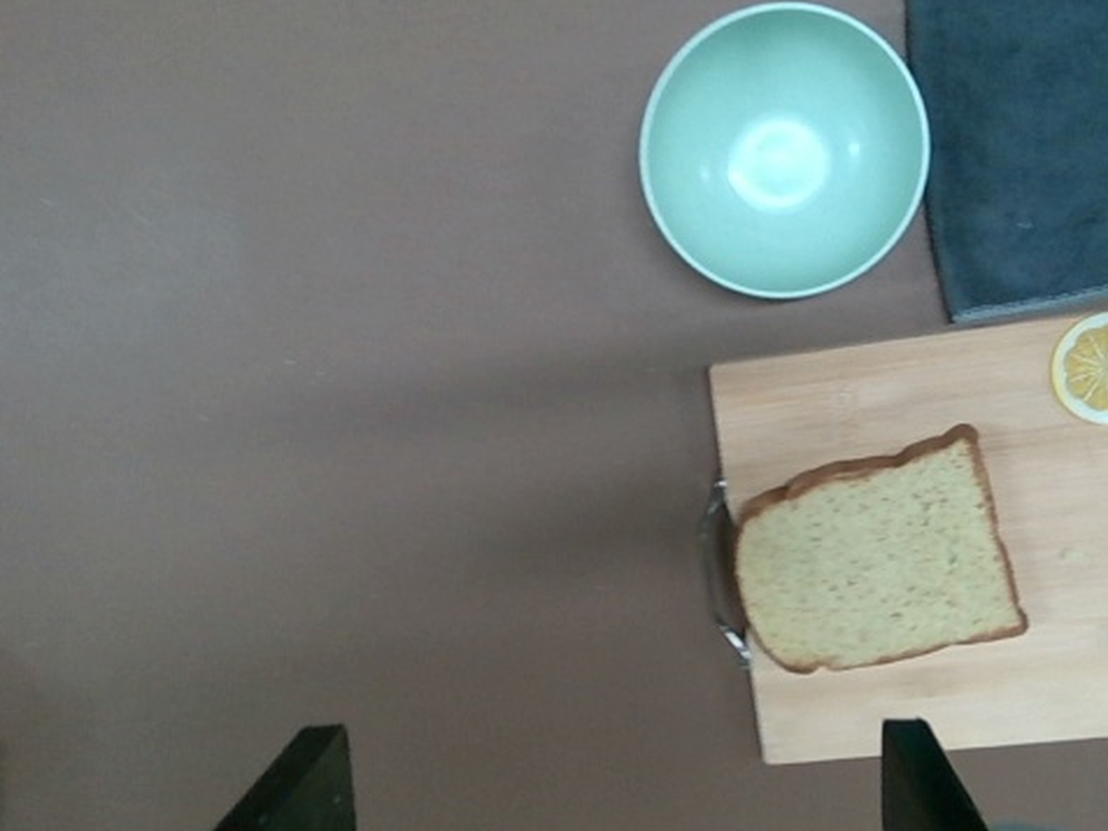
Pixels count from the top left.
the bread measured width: 13.9cm
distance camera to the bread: 47.7cm
